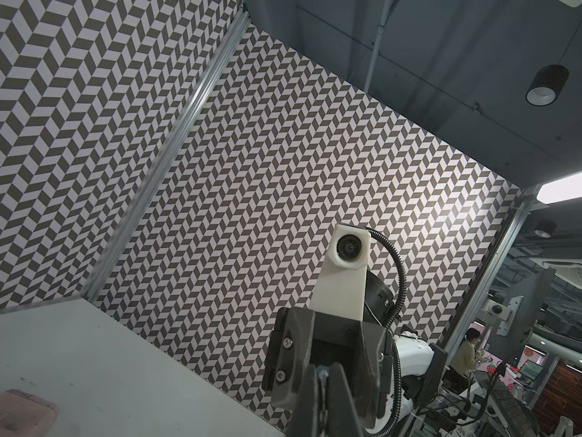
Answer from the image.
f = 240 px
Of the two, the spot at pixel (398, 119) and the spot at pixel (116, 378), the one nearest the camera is the spot at pixel (116, 378).
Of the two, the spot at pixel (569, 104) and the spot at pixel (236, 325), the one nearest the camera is the spot at pixel (236, 325).
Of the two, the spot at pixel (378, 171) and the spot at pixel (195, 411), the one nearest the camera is the spot at pixel (195, 411).
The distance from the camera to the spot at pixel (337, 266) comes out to 7.8 inches.
